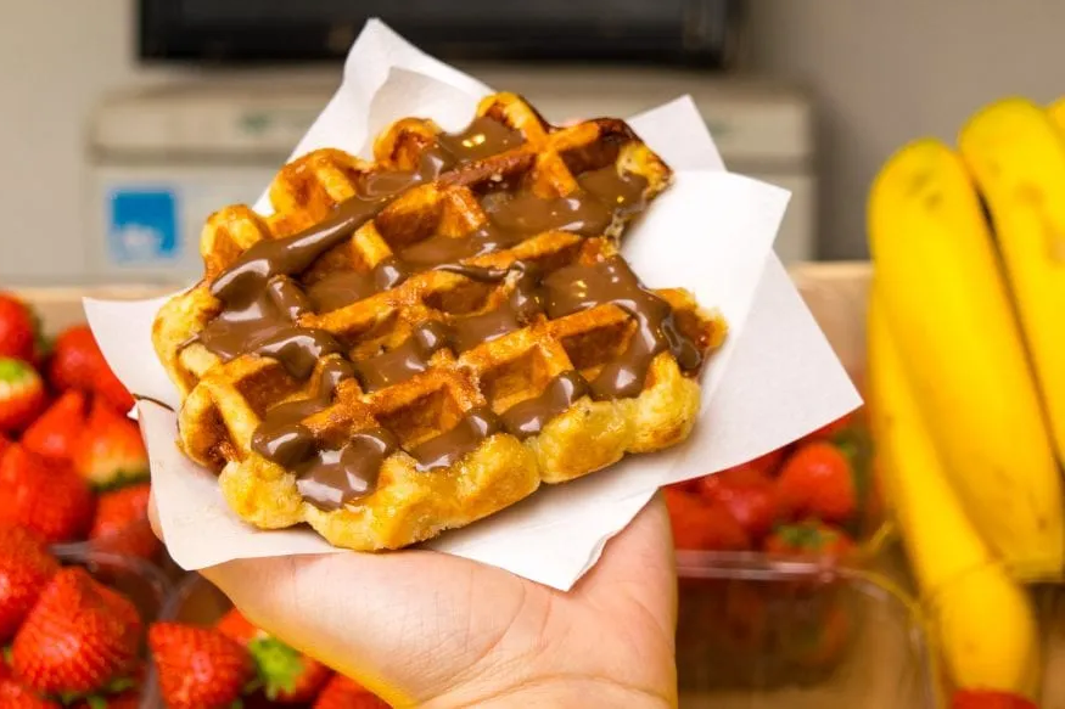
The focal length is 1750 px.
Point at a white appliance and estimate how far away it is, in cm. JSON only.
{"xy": [276, 105], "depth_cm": 84.2}
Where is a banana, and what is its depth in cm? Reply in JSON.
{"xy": [946, 540], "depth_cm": 53.2}
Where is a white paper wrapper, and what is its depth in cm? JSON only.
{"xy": [659, 245], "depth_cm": 51.6}
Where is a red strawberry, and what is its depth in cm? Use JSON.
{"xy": [82, 636], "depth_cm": 49.7}
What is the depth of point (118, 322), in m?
0.503
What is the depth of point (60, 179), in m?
0.991
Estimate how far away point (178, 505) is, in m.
0.446
